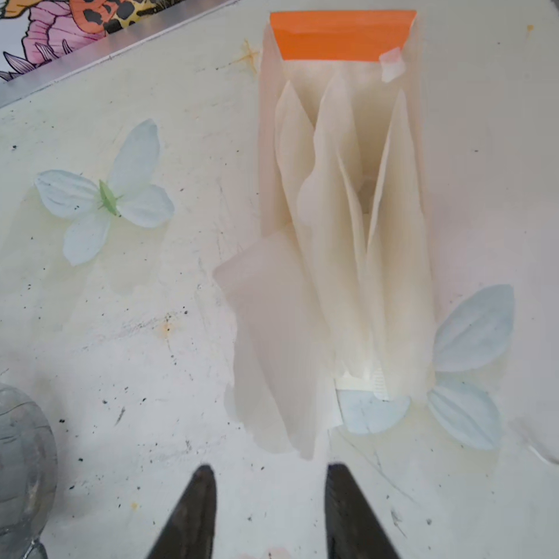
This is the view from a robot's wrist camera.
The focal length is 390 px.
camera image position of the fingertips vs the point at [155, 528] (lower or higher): higher
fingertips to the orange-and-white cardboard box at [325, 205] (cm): 8
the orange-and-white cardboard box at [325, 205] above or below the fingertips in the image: above
